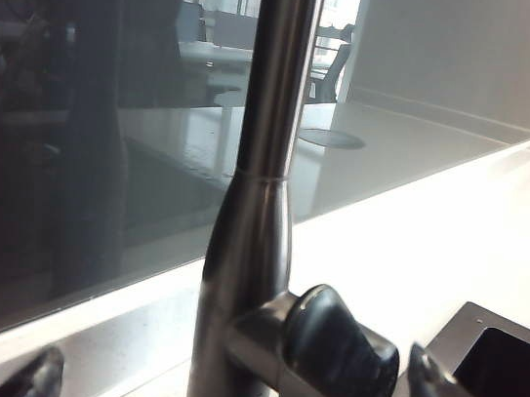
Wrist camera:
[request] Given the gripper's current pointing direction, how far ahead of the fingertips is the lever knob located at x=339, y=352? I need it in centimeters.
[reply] Around 2.2 centimeters forward.
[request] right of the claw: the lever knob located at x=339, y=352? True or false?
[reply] True
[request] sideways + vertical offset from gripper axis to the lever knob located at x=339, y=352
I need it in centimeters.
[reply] It's 2.7 centimeters right and 2.3 centimeters down.
